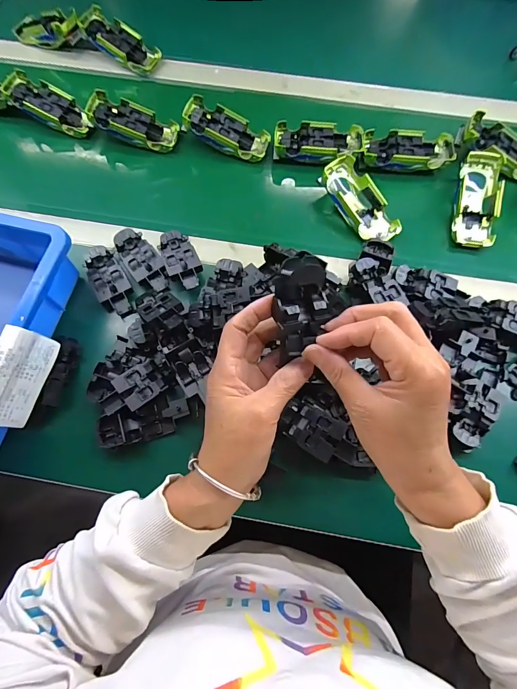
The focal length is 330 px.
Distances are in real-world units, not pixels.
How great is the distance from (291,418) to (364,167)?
405mm

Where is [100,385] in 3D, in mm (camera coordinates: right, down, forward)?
(-184, 48, 383)

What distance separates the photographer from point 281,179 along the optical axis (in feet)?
1.760

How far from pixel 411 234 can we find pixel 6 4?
0.903 meters

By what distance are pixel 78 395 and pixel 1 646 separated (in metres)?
0.231

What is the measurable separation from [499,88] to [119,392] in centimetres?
80.9

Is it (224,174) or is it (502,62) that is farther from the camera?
(502,62)

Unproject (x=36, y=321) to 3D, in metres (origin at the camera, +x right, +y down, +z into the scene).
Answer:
(-0.244, -0.025, 0.362)

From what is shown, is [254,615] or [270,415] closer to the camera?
[270,415]

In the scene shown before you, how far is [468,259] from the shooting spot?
18.90 inches

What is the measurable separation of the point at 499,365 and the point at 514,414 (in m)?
0.059

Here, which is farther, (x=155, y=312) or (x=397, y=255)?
(x=397, y=255)

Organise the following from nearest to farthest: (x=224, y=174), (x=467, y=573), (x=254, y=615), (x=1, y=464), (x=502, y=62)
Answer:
(x=467, y=573), (x=254, y=615), (x=1, y=464), (x=224, y=174), (x=502, y=62)

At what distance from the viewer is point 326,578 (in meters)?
0.376

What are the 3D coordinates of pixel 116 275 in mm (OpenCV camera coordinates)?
(-182, -88, 426)

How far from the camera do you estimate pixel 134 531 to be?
243mm

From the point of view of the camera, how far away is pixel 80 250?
442mm

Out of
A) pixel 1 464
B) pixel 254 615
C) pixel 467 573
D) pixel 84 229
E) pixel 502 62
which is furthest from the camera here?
pixel 502 62

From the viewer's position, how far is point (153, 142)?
1.726 ft

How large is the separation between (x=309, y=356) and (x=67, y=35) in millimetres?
707

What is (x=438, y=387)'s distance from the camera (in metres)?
0.210

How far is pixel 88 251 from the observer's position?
44.0 cm

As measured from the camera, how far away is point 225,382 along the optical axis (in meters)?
0.243
